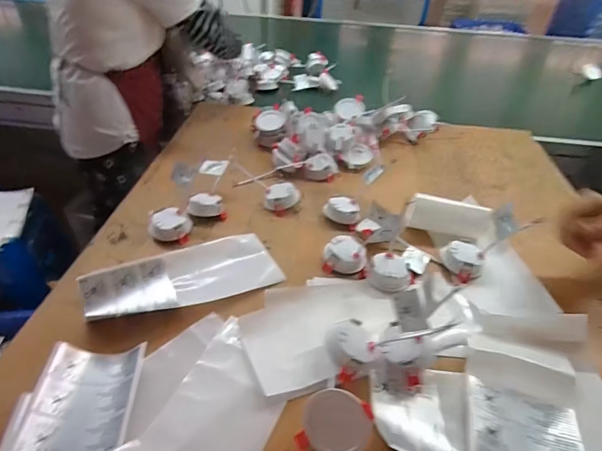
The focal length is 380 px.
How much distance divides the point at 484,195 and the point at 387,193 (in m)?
0.207

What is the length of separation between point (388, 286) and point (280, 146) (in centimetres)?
41.4

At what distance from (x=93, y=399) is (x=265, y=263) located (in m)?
0.304

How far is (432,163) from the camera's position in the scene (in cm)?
93.3

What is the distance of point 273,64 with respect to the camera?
1.440 metres

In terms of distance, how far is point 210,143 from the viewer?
37.52 inches

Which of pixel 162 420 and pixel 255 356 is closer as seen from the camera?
pixel 162 420

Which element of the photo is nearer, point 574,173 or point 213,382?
point 213,382

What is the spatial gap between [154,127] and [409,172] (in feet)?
2.228

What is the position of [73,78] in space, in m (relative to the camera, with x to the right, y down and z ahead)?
(-0.529, -0.340, 0.866)

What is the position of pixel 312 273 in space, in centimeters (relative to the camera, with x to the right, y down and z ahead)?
(1.9, 7.9, 63.1)

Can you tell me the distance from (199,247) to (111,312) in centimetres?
17.3

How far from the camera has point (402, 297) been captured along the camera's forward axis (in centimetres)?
49.4

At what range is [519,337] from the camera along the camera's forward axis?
0.562 m

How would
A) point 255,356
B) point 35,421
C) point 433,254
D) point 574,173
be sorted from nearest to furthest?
point 35,421
point 255,356
point 433,254
point 574,173

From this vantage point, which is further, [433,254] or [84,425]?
[433,254]

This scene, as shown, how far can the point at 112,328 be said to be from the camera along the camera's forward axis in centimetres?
53.1

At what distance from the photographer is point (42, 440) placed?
0.405 meters

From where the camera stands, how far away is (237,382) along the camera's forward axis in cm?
48.8

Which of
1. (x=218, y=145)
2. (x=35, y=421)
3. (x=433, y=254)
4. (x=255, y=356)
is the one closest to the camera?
(x=35, y=421)

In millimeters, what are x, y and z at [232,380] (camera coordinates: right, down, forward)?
(-88, 199, 489)

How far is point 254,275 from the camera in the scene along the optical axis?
620 millimetres
